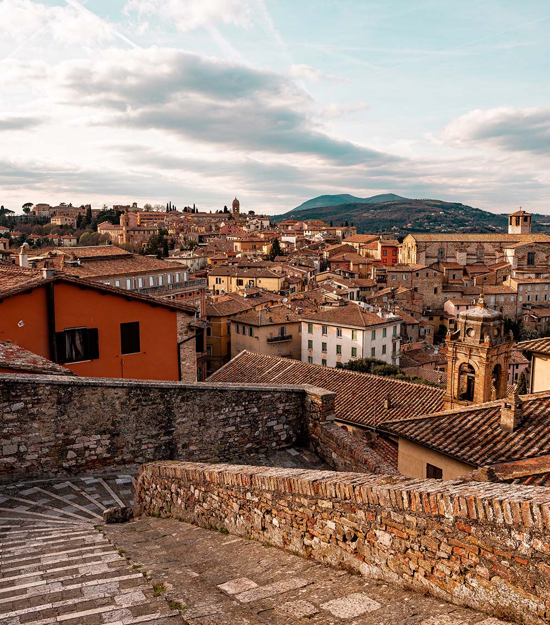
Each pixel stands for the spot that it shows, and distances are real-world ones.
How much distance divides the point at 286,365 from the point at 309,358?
26317 millimetres

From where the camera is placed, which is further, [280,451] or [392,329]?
[392,329]

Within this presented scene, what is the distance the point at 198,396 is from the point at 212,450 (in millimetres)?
970

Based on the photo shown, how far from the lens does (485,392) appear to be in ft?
72.4

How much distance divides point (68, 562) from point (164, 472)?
7.05 ft

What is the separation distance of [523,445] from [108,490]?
28.8 ft

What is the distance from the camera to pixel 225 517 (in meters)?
6.06

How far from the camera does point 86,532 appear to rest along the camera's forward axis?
647cm

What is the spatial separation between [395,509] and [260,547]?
193 cm

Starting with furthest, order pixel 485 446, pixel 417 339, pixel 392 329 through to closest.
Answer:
1. pixel 417 339
2. pixel 392 329
3. pixel 485 446

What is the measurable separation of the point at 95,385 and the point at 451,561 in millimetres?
6231

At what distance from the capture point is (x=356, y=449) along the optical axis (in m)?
8.43

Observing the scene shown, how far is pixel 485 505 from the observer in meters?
3.43

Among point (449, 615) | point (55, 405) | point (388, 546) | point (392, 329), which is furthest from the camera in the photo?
point (392, 329)

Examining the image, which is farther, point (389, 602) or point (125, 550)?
point (125, 550)

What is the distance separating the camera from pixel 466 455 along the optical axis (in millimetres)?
12055

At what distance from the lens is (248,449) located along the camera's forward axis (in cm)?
921

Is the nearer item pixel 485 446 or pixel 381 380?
pixel 485 446

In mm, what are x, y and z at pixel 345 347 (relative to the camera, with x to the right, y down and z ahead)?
(6661, 3291, 49531)

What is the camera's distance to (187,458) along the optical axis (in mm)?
8859

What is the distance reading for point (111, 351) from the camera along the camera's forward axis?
47.5 ft

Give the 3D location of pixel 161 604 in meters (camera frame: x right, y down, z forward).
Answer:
(-0.86, 2.21, 3.98)

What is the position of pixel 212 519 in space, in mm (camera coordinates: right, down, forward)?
(-749, 2484, 6305)
